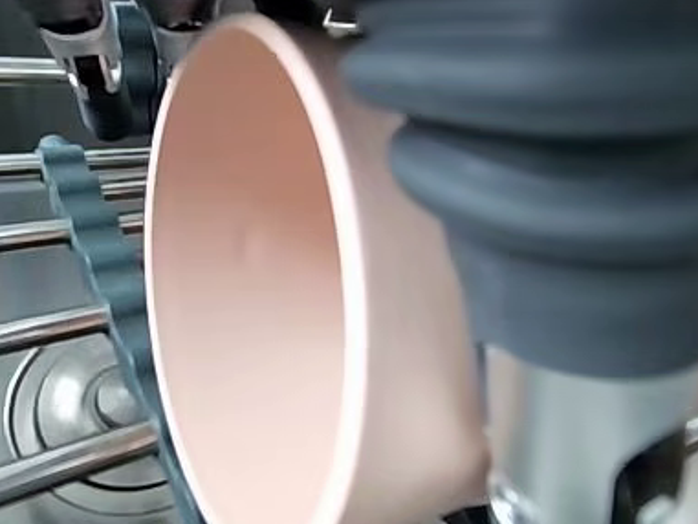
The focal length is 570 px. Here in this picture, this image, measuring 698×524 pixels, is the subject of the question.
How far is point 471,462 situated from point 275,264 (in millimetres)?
85

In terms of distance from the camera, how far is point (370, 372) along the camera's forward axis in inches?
3.00

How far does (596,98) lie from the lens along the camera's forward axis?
0.148ft

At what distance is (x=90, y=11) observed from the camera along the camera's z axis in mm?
114

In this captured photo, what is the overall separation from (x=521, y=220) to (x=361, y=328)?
2.8 centimetres

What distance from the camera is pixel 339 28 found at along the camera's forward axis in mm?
93

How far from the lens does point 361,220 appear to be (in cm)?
7.4

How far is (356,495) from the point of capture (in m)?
0.076

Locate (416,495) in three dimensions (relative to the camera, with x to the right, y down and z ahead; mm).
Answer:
(9, 32, 81)

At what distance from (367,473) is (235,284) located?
8.6 cm

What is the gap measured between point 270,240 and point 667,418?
0.353ft

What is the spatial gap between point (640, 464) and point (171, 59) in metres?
0.127

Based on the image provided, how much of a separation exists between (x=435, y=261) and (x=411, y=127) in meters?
0.022

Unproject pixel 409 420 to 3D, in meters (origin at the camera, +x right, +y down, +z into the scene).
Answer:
(0.008, 0.021, 0.079)

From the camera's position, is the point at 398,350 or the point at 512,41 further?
the point at 398,350

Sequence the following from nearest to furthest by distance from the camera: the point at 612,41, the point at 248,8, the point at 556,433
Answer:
1. the point at 612,41
2. the point at 556,433
3. the point at 248,8

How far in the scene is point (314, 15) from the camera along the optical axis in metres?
0.096

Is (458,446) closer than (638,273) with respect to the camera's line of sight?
No

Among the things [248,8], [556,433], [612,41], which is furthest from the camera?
[248,8]

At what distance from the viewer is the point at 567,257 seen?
54 mm

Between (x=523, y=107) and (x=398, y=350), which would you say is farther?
(x=398, y=350)

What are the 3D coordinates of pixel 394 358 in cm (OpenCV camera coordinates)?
(0.6, 1.3, 7.7)

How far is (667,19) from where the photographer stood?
0.144 ft
